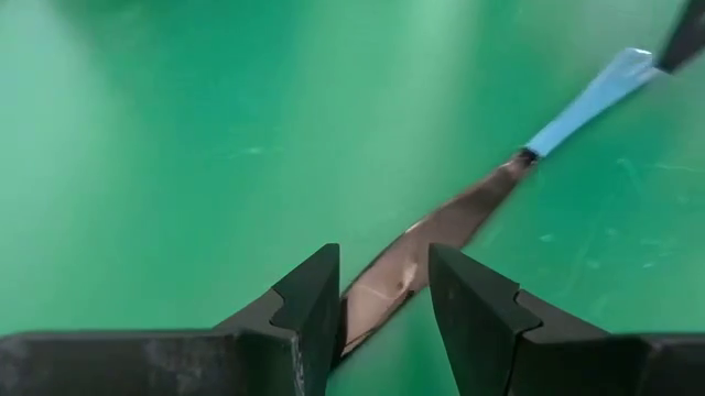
Question: With the camera turned upside down around its lens axis, which side of the light blue handle at (590, 101) would the dark blade at (442, 224) be on, left or right?
Answer: right

Question: If a scanner swept across the photo starting from its left edge, which would it reach first, the light blue handle at (590, 101) or the dark blade at (442, 224)?
Answer: the dark blade

